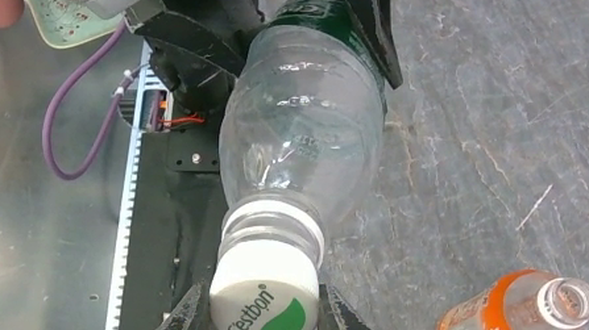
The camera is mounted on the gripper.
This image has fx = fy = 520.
(1) Turn this picture upside down. Is the orange bottle @ (507, 321) then on the right or left of the white bottle cap @ (264, 296)?
Solution: left
(2) Does `assert z(the white bottle cap @ (264, 296)) <= z(the orange bottle @ (507, 321))` pass, with z the distance along the camera's optical axis?
Solution: yes
(3) Towing the white bottle cap @ (264, 296) and the orange bottle @ (507, 321) away from the lens together, is the white bottle cap @ (264, 296) the trailing one?
Solution: yes
(4) With zero at the image's left edge, would a horizontal ruler reading at the white bottle cap @ (264, 296) exceed one at the orange bottle @ (507, 321)?
Solution: no
